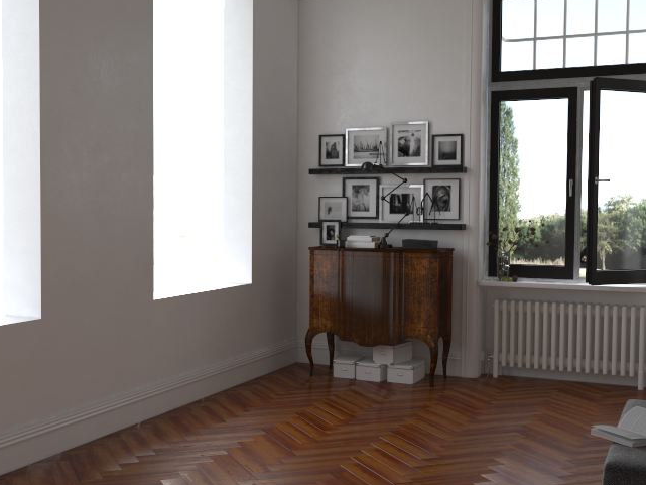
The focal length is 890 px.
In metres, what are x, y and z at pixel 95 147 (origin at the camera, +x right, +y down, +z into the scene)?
(-1.53, -0.64, 5.90)

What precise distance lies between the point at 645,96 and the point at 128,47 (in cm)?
447

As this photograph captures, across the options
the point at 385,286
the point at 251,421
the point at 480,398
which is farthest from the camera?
the point at 385,286

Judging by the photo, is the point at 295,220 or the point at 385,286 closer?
the point at 385,286

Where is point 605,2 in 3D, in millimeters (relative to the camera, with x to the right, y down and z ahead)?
(2500, -2132, 8160)

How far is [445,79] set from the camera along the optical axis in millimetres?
8430

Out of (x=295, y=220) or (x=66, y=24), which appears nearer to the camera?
(x=66, y=24)

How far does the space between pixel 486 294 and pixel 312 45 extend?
2.98 meters

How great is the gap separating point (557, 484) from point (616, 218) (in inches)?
129

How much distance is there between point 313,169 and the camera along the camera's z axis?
8768mm

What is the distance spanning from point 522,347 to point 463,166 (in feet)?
5.79

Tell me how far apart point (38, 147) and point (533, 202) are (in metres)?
4.79

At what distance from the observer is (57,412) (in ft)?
18.4

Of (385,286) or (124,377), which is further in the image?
(385,286)

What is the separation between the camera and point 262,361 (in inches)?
328

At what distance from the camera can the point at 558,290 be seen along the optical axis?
828 cm

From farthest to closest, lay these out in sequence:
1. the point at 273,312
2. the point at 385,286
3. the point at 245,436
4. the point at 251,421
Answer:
the point at 273,312
the point at 385,286
the point at 251,421
the point at 245,436

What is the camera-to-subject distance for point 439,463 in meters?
5.58

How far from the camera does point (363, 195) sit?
8737mm

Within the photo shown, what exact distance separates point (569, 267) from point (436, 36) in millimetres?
2456

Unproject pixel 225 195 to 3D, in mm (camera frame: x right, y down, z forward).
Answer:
(-902, -437, 8197)

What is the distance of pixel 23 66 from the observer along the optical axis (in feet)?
17.8

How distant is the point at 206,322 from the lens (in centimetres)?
736
